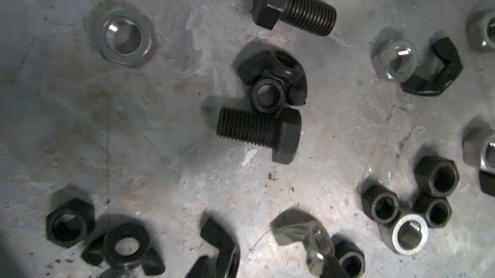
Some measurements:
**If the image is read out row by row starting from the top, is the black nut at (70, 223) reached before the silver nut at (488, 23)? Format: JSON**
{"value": "no"}

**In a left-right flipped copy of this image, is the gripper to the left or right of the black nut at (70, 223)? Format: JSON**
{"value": "left"}

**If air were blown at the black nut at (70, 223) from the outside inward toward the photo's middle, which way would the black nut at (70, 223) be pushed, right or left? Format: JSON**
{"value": "right"}

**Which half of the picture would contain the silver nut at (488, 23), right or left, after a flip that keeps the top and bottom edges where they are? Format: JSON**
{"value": "left"}

